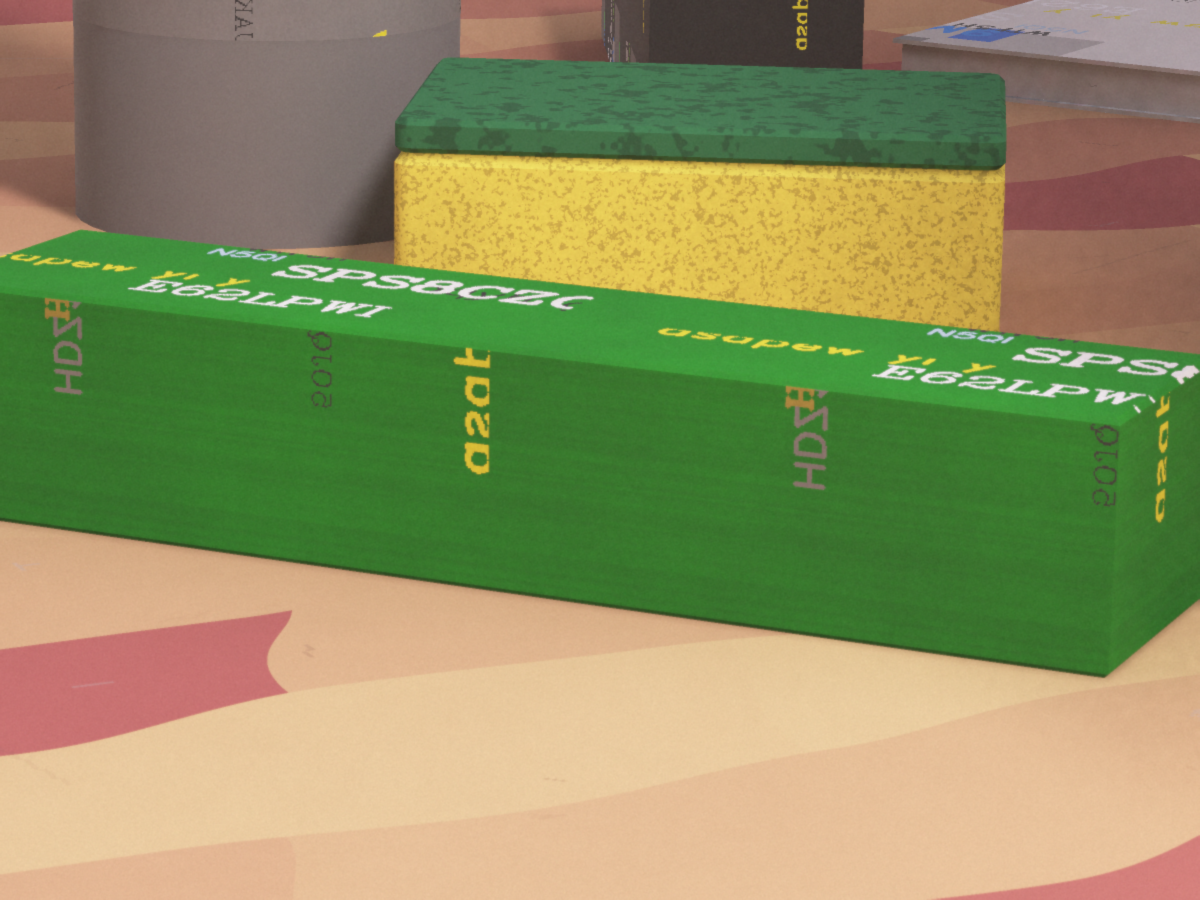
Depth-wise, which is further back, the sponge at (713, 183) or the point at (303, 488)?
The farther one is the sponge at (713, 183).

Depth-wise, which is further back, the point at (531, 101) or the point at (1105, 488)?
The farther one is the point at (531, 101).

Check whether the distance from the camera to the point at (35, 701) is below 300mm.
no

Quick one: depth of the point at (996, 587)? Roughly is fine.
I'd estimate 601mm.

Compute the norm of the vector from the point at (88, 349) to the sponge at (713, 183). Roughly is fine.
~163mm

